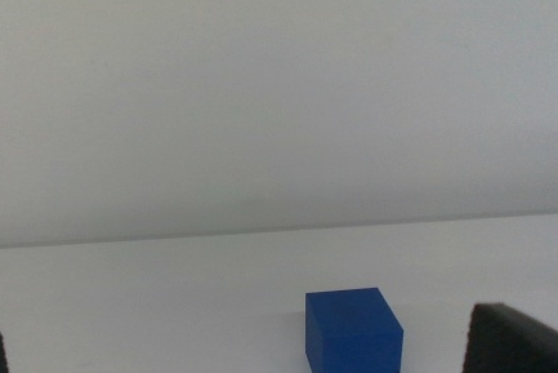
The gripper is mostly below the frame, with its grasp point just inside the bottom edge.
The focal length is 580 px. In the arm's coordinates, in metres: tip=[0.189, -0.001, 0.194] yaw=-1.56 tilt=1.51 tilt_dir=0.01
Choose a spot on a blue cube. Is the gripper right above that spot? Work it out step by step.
Blue cube: pixel (353, 342)
Going straight down, the gripper lands: below the image
Offset right in the image: about 0.078 m
Offset up in the image: about 0.191 m
Image right, in the arm's axes = (cos(yaw), sin(yaw)) = (cos(-1.56), sin(-1.56)) = (0.011, -1.000)
Image up, in the arm's axes = (-sin(yaw), cos(yaw)) = (1.000, 0.011)
Move = offset right * image right + offset up * image up = 0.078 * (0.011, -1.000) + 0.191 * (1.000, 0.011) = (0.192, -0.076) m
New position = tip + move = (0.189, -0.001) + (0.192, -0.076) = (0.381, -0.077) m
Distance to move = sqrt(0.192^2 + (-0.076)^2) = 0.206 m
Lined up (within 0.02 m)? 0.206 >= 0.02, so no
